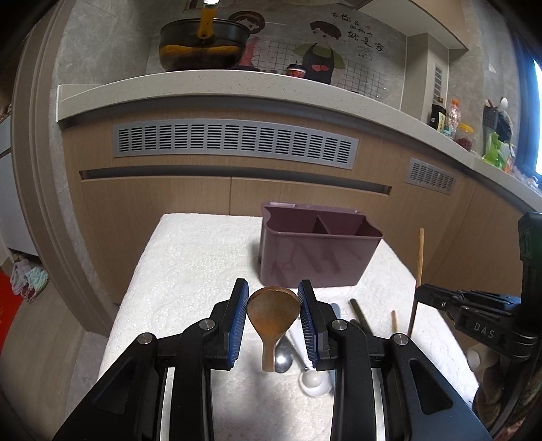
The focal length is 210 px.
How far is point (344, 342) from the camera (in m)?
0.06
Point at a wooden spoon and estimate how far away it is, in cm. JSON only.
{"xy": [273, 308], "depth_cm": 11.6}
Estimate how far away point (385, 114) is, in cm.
38.8
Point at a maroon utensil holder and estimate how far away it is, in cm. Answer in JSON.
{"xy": [326, 245], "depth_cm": 28.2}
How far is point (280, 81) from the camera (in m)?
0.34
